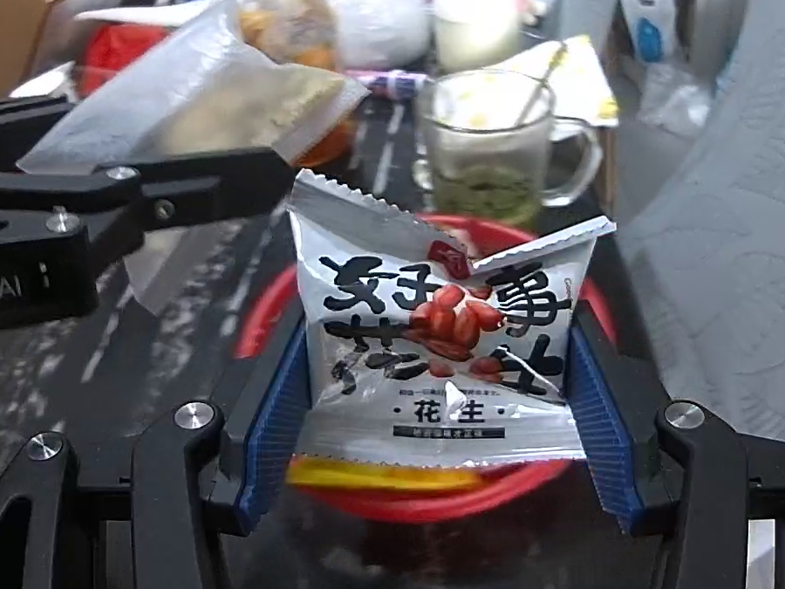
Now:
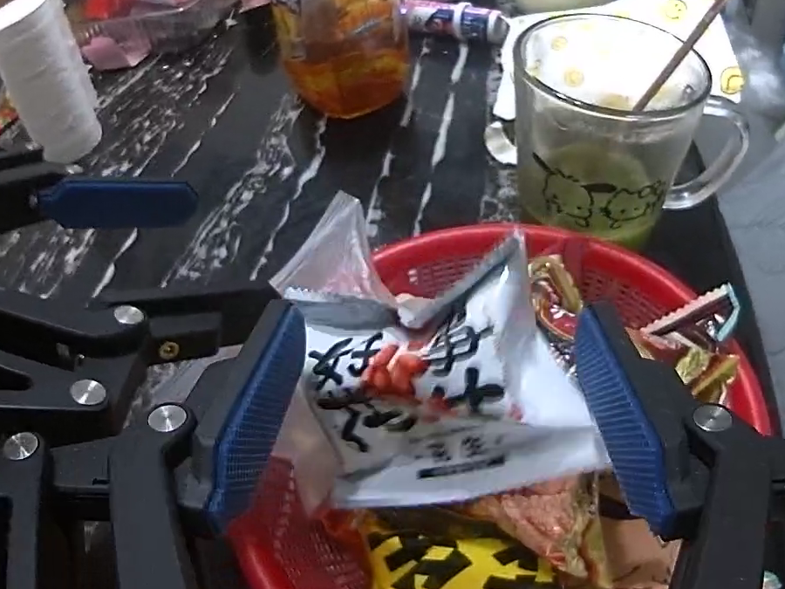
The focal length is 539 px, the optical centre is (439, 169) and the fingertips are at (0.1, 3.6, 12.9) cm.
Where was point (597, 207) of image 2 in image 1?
[482, 201]
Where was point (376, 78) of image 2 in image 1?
[328, 136]
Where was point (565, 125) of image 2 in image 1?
[455, 148]
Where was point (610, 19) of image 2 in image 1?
[497, 72]
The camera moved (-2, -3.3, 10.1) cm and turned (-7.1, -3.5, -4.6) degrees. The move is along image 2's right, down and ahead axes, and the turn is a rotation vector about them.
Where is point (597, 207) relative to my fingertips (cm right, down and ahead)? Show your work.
Same point in image 1: (482, 201)
Lens distortion: small
With the camera's turn undone = (482, 201) rotated by (7.1, 3.5, 4.6) degrees = (515, 139)
Disparity in x = 515 − 597 = -82 px
Pixels from centre = 515 − 439 = 76 px
Depth = (focal length × move right − pixels from centre × move ahead) ÷ disparity = (539 × (-2) − 76 × 10.1) ÷ (-82) = (-1078 − 767.6) ÷ (-82) = -1845.6 ÷ (-82) = 22.5 cm
Right of the camera ≈ 6.8 cm
Down from the camera ≈ 1.6 cm
From the fingertips = (right, down, depth) − fingertips = (6.8, 1.6, 22.5) − (0.1, 3.6, 12.9) = (6.7, -2.0, 9.6) cm
Would closing now pinch that exact spot? no
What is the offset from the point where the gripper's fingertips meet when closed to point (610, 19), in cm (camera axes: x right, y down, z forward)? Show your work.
Same point in image 1: (497, 72)
Lens distortion: too large to triangulate
Estimated depth ≈ 24.3 cm
Right of the camera ≈ 8.2 cm
Down from the camera ≈ -7.2 cm
From the fingertips = (right, down, depth) − fingertips = (8.2, -7.2, 24.3) − (0.1, 3.6, 12.9) = (8.1, -10.8, 11.4) cm
Would closing now pinch that exact spot? no
